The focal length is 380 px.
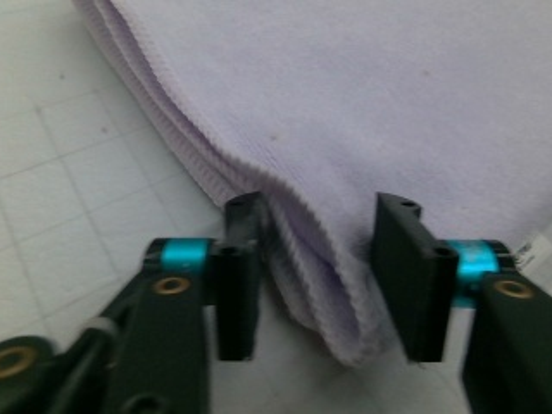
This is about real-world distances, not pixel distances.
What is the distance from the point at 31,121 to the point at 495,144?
17.5cm

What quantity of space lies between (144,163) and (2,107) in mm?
53

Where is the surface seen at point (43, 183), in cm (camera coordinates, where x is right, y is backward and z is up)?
(-7.1, -11.5, 0.7)

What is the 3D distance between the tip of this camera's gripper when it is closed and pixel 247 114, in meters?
0.046

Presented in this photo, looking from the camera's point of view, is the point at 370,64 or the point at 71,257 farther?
the point at 370,64

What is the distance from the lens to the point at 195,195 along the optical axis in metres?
0.108

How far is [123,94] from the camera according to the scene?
0.450 ft

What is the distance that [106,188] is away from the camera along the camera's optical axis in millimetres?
117

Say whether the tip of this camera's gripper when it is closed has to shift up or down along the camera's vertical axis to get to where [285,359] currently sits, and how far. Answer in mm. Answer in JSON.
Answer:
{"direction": "down", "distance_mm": 32}

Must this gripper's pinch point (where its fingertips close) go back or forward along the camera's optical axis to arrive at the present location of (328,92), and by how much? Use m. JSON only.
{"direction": "forward", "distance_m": 0.034}

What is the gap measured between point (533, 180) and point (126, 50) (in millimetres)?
152

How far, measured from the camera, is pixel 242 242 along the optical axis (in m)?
0.073

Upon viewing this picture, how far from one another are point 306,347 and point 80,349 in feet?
0.182

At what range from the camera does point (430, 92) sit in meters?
0.163

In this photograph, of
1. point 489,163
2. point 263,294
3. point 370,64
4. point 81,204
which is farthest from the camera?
point 370,64

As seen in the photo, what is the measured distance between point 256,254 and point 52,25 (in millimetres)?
145

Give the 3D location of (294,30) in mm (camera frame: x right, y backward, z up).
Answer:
(8, -165, 78)

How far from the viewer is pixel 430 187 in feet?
0.409

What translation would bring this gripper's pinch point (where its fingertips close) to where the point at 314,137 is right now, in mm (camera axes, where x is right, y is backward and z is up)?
(1, -14, 31)

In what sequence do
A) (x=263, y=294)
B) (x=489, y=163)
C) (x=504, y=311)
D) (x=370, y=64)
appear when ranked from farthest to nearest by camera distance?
(x=370, y=64) → (x=489, y=163) → (x=263, y=294) → (x=504, y=311)

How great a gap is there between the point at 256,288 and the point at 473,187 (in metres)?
0.094

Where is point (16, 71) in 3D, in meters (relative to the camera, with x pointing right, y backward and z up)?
(-0.095, -0.137, 0.049)

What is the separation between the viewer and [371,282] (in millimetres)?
92

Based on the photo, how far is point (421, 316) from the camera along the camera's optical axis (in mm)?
71

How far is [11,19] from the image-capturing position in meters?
0.151

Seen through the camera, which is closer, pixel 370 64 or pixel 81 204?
pixel 81 204
